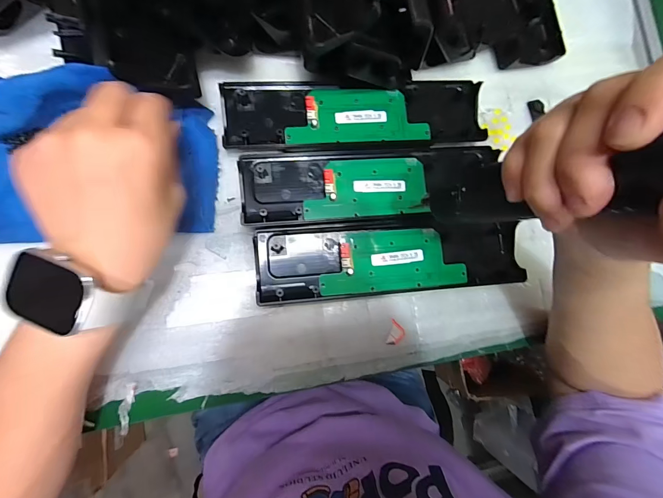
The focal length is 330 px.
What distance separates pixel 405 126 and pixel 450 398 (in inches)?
40.66

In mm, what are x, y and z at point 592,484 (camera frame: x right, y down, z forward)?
(182, 164, 233)

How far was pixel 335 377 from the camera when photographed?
0.997 feet

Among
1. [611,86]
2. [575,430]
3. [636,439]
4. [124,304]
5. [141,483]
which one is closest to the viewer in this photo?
[611,86]

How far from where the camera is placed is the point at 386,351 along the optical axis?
310mm

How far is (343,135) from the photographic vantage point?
12.31 inches

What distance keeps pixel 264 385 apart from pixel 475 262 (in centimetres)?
22.3

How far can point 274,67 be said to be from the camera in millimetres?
325

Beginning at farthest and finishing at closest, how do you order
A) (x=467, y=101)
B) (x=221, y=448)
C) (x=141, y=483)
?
(x=141, y=483)
(x=221, y=448)
(x=467, y=101)

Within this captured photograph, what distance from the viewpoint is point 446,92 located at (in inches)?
13.30

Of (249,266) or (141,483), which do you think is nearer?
(249,266)

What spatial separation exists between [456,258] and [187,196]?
0.25m

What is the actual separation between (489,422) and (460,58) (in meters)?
0.98

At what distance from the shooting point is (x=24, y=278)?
18.0cm

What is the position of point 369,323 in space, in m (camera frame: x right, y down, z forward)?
(0.035, 0.069, 0.309)

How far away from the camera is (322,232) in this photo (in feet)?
1.01

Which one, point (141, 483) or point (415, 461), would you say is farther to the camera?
point (141, 483)

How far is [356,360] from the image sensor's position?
306 mm

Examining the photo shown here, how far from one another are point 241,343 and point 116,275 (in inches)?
5.01

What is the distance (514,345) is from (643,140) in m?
0.27

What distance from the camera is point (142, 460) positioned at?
1.01 m

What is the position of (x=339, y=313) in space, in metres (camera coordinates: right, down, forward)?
(0.007, 0.059, 0.304)

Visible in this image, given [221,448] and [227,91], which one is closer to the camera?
[227,91]
